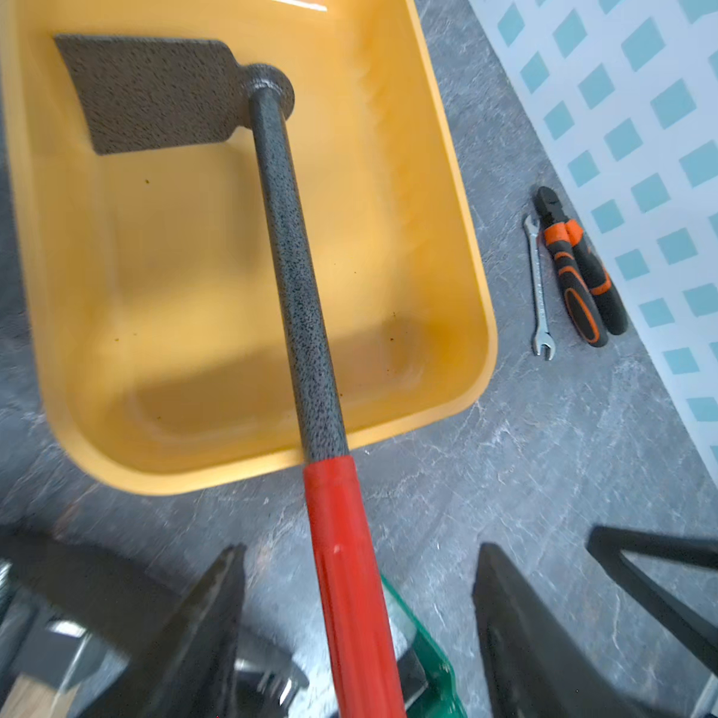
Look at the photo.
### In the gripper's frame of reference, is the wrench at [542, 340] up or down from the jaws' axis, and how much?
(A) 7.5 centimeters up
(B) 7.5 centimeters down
(B)

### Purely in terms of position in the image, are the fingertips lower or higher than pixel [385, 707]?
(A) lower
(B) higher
(B)

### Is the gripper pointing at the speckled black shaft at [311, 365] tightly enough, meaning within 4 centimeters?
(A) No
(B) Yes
(B)

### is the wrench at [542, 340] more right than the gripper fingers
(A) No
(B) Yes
(B)

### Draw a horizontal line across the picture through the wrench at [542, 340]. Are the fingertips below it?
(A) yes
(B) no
(A)

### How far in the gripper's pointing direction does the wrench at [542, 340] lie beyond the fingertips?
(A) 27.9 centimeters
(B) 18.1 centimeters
(A)

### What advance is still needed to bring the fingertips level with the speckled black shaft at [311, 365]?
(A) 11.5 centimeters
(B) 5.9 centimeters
(A)

